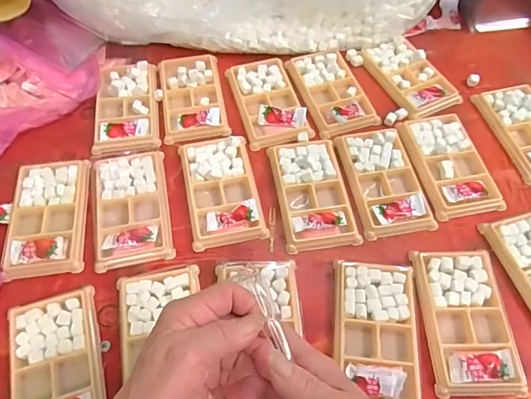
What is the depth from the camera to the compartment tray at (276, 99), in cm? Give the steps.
Edge pixels: (256, 61), (284, 143)
Real span parallel to the image plane ~ 11.1 cm
Span in the image = sqrt((284 - 256)**2 + (143 - 61)**2) = 87 px
Focal length ~ 430 px
Distance = focal length * real span / span in the image = 430 * 11.1 / 87 = 54.9 cm
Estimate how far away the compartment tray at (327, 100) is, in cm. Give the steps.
Edge pixels: (313, 53), (352, 130)
Real span parallel to the image plane ~ 11.2 cm
Span in the image = sqrt((352 - 313)**2 + (130 - 53)**2) = 86 px
Distance = focal length * real span / span in the image = 430 * 11.2 / 86 = 56.0 cm
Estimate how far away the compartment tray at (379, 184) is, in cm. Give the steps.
Edge pixels: (370, 130), (403, 234)
Real span parallel to the image plane ~ 12.4 cm
Span in the image = sqrt((403 - 370)**2 + (234 - 130)**2) = 109 px
Distance = focal length * real span / span in the image = 430 * 12.4 / 109 = 48.9 cm
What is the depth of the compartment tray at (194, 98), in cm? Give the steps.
Edge pixels: (184, 57), (197, 139)
Real span parallel to the image plane ~ 10.8 cm
Span in the image = sqrt((197 - 184)**2 + (139 - 57)**2) = 83 px
Distance = focal length * real span / span in the image = 430 * 10.8 / 83 = 56.0 cm
